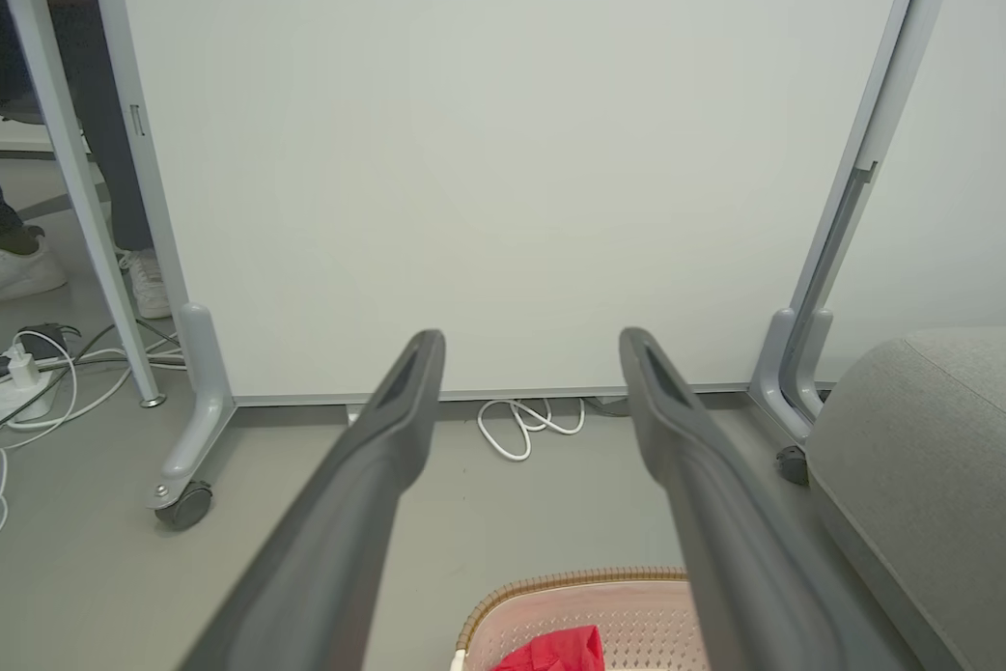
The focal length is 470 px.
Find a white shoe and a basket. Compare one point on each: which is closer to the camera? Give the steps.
White shoe: at (142, 264), depth ≈ 108.2 cm
Basket: at (622, 600), depth ≈ 44.8 cm
Depths: 44.8 < 108.2
Closer to the camera: basket
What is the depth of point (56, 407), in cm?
78.7
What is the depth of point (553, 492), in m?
0.73
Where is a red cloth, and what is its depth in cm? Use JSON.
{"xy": [574, 645], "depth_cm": 39.4}
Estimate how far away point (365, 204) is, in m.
0.64
